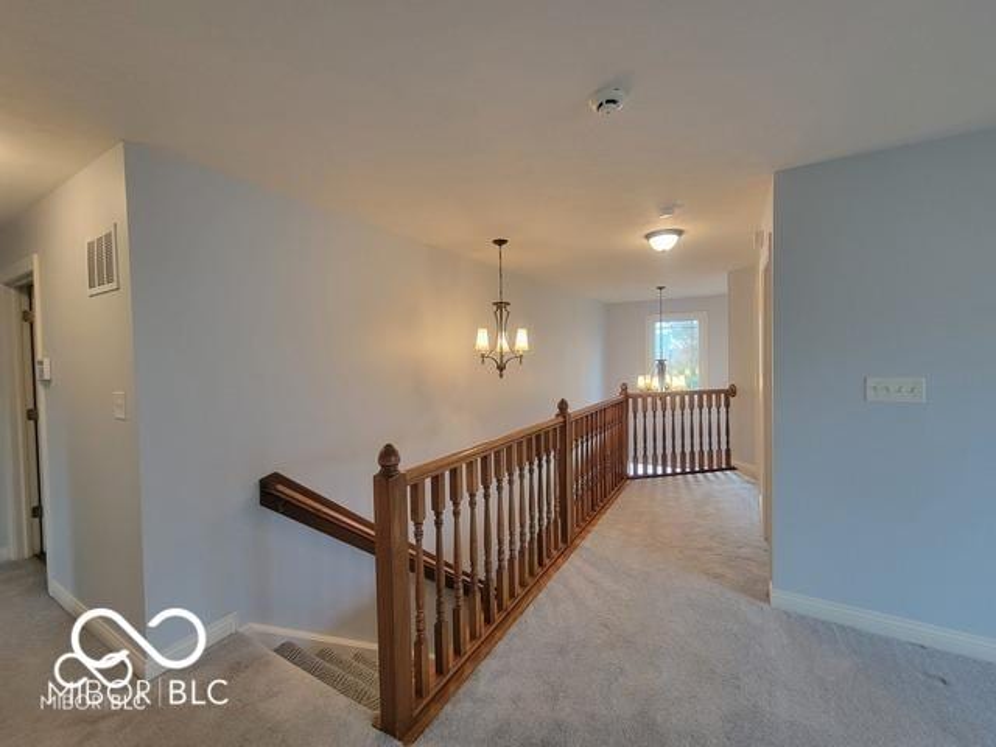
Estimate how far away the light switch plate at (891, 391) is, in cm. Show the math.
Opposite edges: (864, 389), (926, 389)
Actual span ≈ 28.4 cm
Span in the image = 926 - 864 = 62 px
Focal length ≈ 450 px
Distance from the camera = focal length · actual span / span in the image = 450 · 28.4 / 62 = 206.1 cm
